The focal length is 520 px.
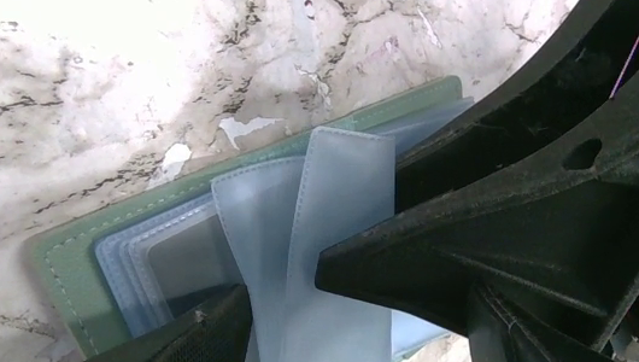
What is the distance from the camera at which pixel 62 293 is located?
0.442ft

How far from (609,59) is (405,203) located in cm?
7.5

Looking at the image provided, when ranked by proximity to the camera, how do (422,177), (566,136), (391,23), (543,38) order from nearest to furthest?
(566,136) < (422,177) < (391,23) < (543,38)

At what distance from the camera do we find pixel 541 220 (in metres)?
0.125

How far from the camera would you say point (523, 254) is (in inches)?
5.16

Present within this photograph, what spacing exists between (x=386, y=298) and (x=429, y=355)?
0.337ft

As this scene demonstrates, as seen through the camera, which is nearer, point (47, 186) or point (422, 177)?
point (47, 186)

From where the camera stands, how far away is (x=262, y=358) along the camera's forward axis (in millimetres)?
159

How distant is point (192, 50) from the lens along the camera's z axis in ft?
0.486

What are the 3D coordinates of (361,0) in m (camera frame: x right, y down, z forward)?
(0.015, -0.060, 0.180)

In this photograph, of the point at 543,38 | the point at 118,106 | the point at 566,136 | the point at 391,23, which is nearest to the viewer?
the point at 566,136

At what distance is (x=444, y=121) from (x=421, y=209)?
7.7 centimetres

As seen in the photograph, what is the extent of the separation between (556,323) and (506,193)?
4.4 centimetres

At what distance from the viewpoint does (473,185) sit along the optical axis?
130 mm

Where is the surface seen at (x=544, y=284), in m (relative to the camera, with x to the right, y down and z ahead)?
(0.059, 0.027, 0.130)

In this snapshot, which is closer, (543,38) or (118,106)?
(118,106)

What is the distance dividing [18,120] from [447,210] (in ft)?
0.332

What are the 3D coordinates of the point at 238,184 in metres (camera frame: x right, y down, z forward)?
(-0.022, 0.001, 0.152)

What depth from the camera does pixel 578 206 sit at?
0.122 meters

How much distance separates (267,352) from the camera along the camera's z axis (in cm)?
15.9

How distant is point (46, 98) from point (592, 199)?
13.0 cm

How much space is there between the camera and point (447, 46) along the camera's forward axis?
21.0 cm

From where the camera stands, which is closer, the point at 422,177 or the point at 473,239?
the point at 473,239
